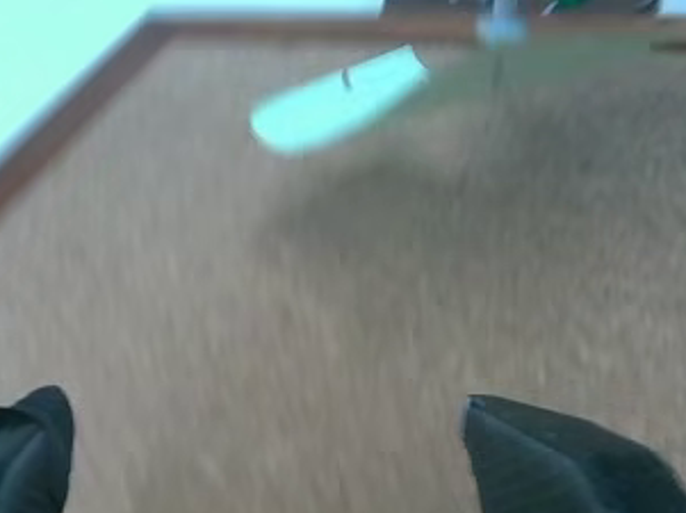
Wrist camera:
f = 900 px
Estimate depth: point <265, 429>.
~17.3 cm
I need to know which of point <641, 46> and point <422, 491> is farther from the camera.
point <641, 46>
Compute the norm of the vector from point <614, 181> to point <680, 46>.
~7.0 cm
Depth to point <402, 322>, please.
~19.5 cm
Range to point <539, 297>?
~19.9 cm
